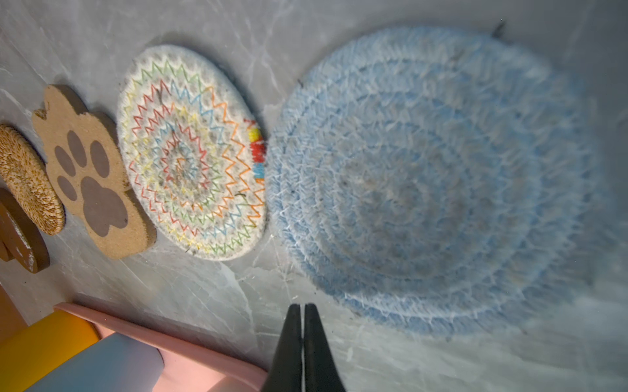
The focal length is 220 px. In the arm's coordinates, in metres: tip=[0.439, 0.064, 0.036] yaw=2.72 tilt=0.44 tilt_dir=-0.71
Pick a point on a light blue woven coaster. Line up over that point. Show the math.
Light blue woven coaster: at (431, 184)
Spot straight below the gripper: (315, 292)
Gap right in the image ≈ 0.040 m
Gap up in the image ≈ 0.056 m
Image right, in the arm's axes = (cos(yaw), sin(yaw)) = (cos(2.72), sin(2.72)) = (-0.912, 0.409)
Image up, in the arm's axes = (-sin(yaw), cos(yaw)) = (-0.409, -0.912)
Move = gap right × image right + gap up × image up = 0.040 × (-0.912, 0.409) + 0.056 × (-0.409, -0.912) = (-0.059, -0.035) m
Goal = tip + move = (0.439, 0.064) + (-0.059, -0.035) = (0.380, 0.029) m
Distance to move = √((-0.059)² + (-0.035)²) = 0.069 m
Lined up already (within 0.02 m)? 0.069 ≥ 0.02, so no
